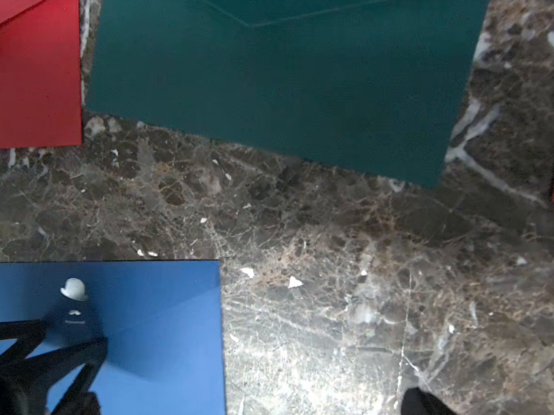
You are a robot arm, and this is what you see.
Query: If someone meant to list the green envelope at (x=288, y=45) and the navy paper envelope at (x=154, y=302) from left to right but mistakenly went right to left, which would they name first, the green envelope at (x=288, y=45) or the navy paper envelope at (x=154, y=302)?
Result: the green envelope
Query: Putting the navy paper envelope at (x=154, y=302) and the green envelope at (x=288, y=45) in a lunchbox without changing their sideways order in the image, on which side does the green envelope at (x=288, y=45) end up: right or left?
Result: right
